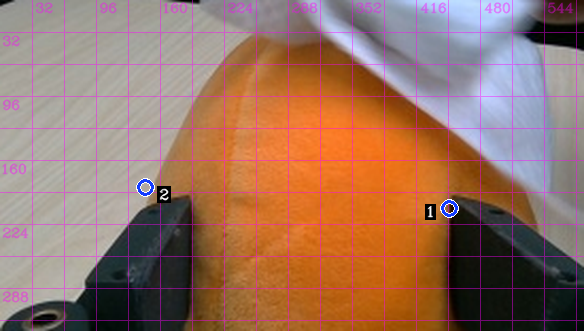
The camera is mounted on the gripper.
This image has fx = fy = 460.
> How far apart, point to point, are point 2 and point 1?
0.196 meters
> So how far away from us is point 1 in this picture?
0.094 meters
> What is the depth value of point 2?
0.254 meters
